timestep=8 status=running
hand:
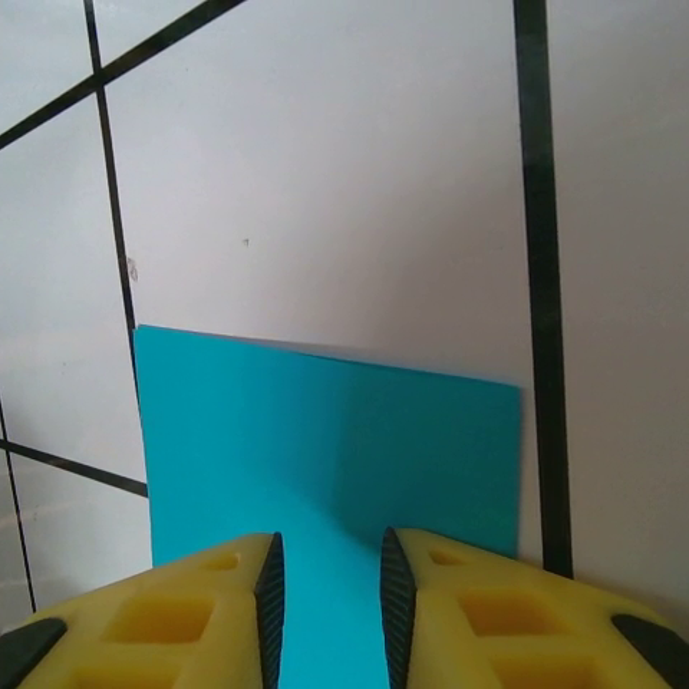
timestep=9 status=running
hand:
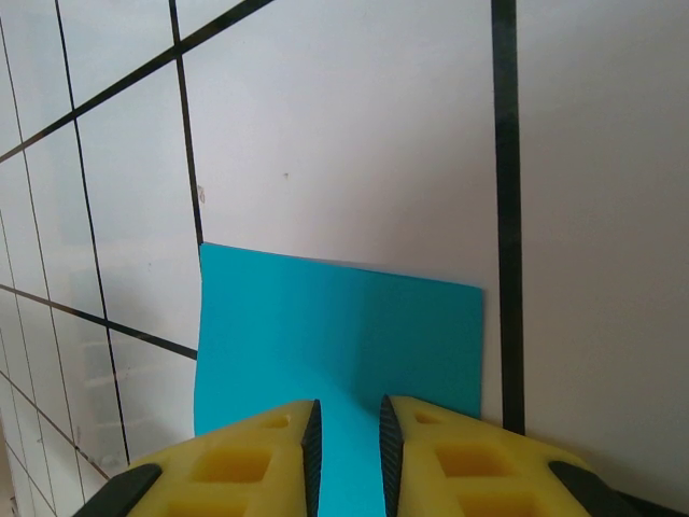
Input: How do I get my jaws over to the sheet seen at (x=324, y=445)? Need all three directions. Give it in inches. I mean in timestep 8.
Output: 0.1 inches to the left / 0.5 inches up / 0.6 inches forward
